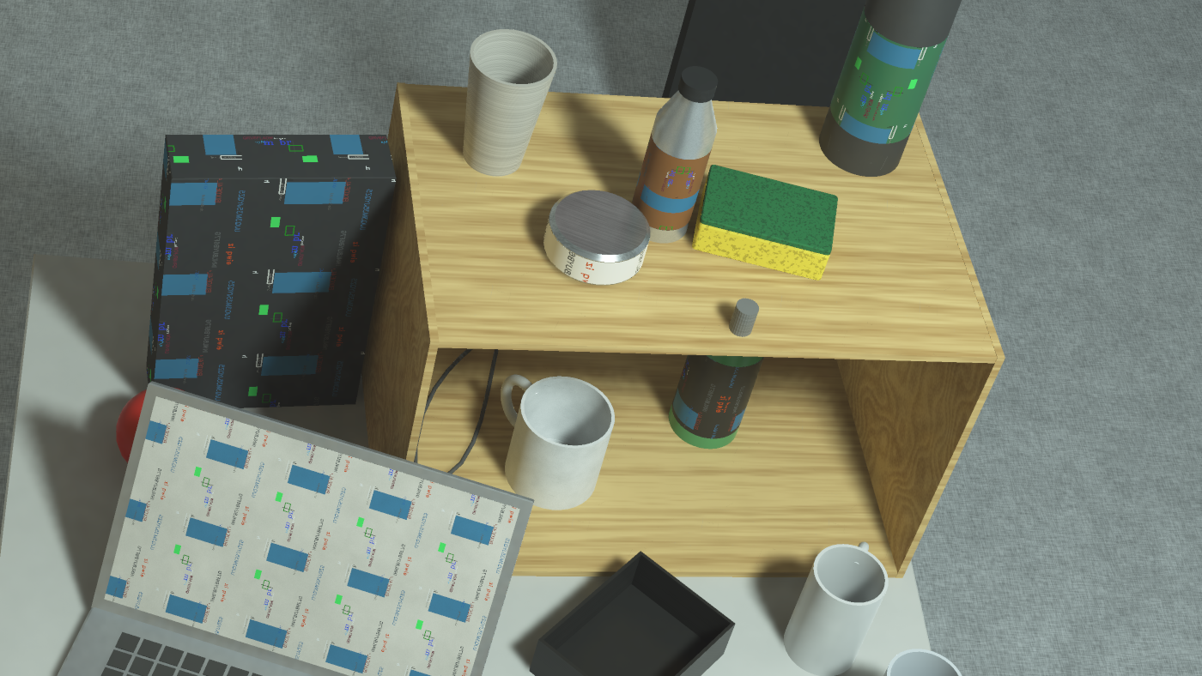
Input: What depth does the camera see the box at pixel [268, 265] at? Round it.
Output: 202 cm.
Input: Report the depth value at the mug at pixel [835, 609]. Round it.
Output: 200 cm.
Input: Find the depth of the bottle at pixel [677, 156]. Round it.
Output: 190 cm.
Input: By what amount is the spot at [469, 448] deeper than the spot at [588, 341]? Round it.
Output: 29 cm.
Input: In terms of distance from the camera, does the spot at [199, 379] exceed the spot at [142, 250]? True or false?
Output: False.
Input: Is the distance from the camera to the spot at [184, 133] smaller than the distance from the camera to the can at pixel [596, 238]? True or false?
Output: False.
